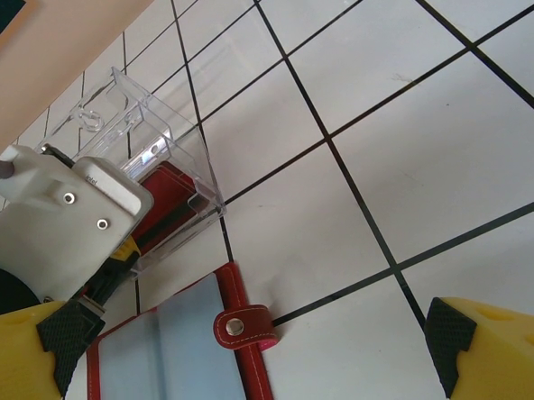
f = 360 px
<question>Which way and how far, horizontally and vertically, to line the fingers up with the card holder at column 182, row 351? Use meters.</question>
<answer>0.04m to the left; 0.13m down.</answer>
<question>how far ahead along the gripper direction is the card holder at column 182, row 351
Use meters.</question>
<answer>0.10m.</answer>
